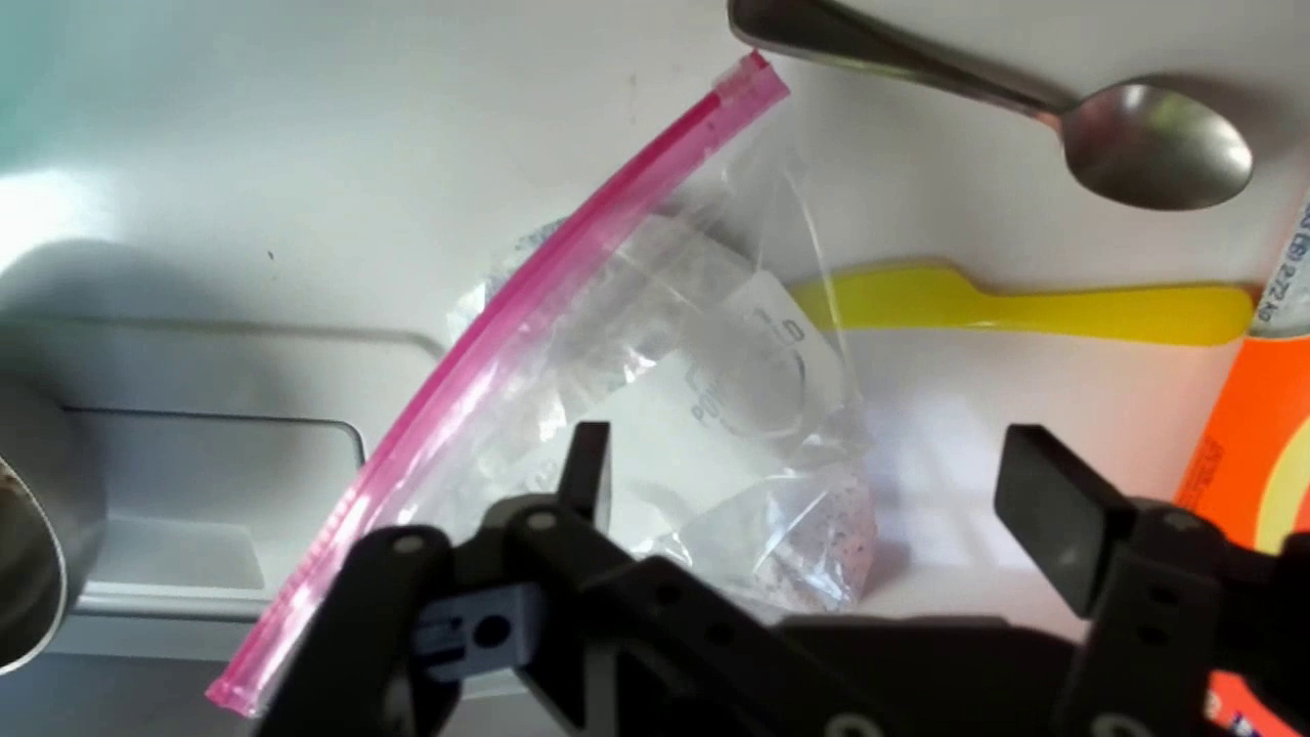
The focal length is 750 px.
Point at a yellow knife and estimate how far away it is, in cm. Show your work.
Position in the image: (1023, 301)
Edges: (834, 293), (1251, 314)
Size in the image = sqrt((1251 - 834)**2 + (314 - 293)**2) = 418 px
Physical size ~ 14.5 cm
Distance = focal length * physical size / size in the image = 750 * 14.5 / 418 = 26.0 cm
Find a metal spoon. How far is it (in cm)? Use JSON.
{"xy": [1158, 147], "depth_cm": 23.2}
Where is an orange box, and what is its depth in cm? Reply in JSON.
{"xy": [1263, 439], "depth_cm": 26.0}
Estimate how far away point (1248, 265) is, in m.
0.260
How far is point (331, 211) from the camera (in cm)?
25.9
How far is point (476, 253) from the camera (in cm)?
26.4
